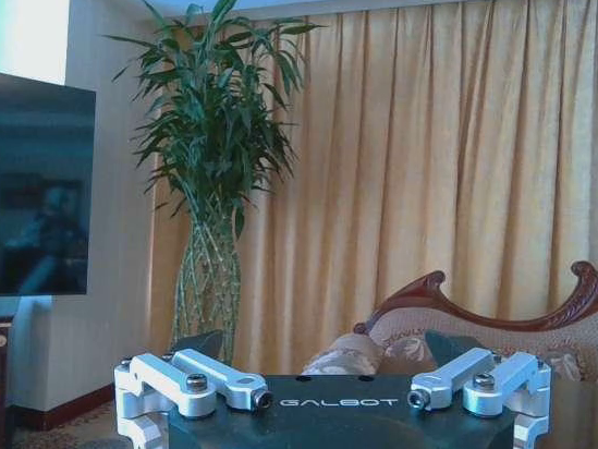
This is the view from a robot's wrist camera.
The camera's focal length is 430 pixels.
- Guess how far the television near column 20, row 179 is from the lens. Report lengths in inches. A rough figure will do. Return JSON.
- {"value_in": 73}
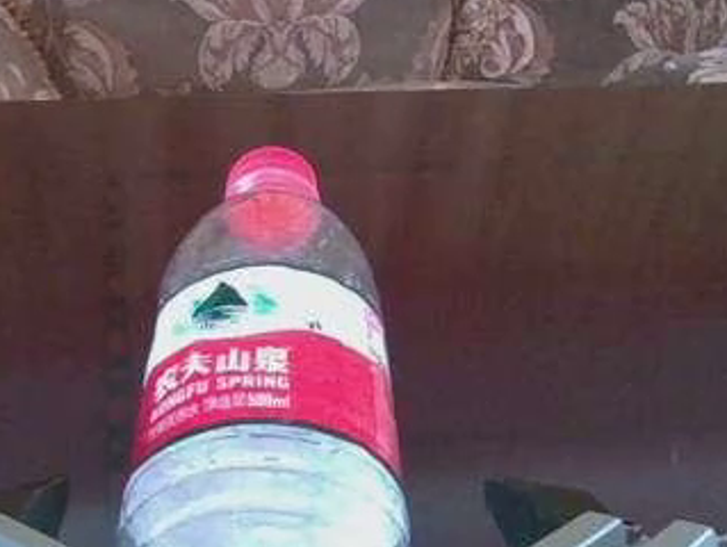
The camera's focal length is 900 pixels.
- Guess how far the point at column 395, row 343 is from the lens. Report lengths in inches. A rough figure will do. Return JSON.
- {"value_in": 12}
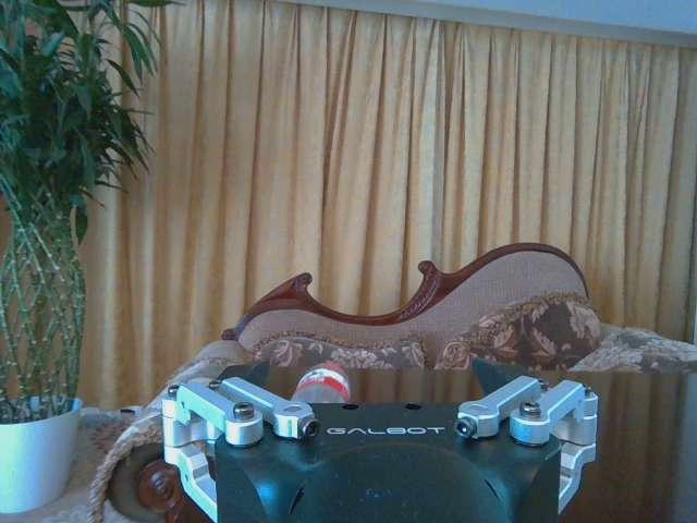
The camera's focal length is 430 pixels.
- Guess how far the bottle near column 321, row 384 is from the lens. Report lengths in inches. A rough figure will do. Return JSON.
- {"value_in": 19}
